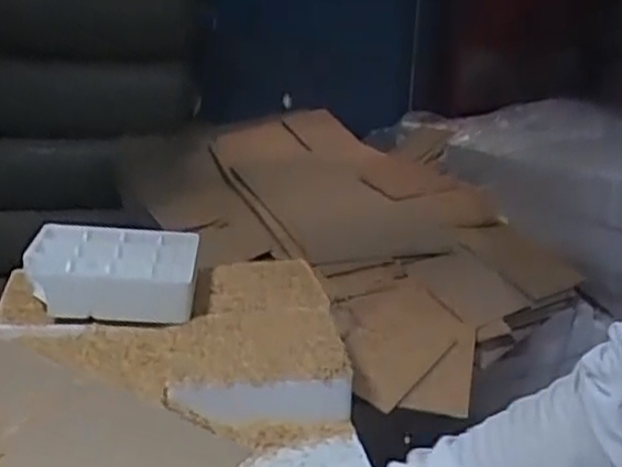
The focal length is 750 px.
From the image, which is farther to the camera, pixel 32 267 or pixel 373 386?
pixel 373 386

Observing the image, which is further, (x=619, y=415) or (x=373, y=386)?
(x=373, y=386)

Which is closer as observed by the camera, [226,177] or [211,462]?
[211,462]

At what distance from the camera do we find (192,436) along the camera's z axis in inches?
34.44

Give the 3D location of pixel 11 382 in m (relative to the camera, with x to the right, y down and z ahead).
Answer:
(-0.356, 0.177, 0.902)

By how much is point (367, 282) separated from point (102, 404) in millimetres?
892

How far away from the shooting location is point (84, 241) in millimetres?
1186

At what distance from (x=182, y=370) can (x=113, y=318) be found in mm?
186

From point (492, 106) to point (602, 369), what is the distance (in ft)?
6.575

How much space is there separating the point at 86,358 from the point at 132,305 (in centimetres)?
11.5

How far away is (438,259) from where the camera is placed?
1.695 m

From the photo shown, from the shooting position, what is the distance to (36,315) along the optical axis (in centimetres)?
109.3

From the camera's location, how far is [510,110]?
2.079 m

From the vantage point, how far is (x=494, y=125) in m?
2.023

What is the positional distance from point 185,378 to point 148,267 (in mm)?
313

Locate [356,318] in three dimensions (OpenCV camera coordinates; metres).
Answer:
(0.095, 0.179, 1.576)

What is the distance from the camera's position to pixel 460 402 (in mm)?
1430

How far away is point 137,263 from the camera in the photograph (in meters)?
1.184

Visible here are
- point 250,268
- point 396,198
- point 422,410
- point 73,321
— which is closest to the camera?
point 73,321

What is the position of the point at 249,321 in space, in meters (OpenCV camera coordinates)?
(-0.087, 0.124, 1.070)

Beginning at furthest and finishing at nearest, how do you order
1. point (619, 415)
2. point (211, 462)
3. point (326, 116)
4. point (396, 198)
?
point (326, 116) → point (396, 198) → point (211, 462) → point (619, 415)

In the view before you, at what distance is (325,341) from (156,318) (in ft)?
0.831

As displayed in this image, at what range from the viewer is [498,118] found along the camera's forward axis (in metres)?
2.041
